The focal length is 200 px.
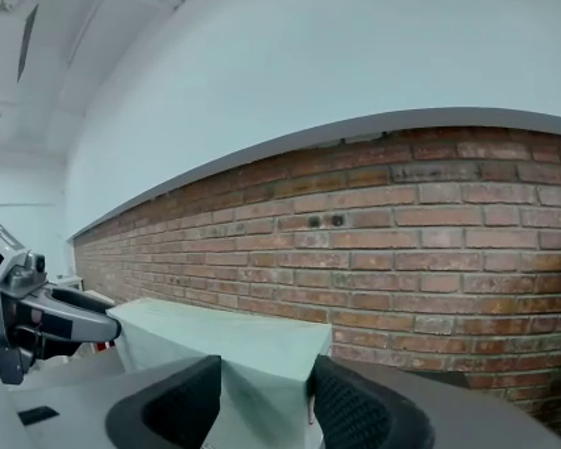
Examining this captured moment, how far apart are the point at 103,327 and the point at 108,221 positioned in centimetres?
192.7

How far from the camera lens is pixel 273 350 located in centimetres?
9.1

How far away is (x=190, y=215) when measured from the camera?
885 mm

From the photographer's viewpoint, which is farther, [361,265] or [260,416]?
[361,265]

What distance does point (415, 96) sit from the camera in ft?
1.22

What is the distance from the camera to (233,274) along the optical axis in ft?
2.46

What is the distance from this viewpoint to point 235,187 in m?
0.76

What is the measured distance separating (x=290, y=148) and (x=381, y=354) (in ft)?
2.23

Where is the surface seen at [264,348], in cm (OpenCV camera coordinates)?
(-0.8, 6.5, 9.2)

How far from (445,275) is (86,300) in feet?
2.41

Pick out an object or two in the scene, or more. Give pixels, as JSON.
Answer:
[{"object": "box", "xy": [252, 419]}]

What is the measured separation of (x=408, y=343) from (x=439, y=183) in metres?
0.45

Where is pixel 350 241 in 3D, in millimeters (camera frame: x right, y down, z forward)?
(203, 46, 556)

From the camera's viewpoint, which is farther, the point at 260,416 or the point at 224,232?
the point at 224,232

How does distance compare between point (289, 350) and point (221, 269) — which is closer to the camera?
point (289, 350)

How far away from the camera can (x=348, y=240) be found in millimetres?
559

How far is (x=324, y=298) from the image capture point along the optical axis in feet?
1.90

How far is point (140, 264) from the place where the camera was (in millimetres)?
1136
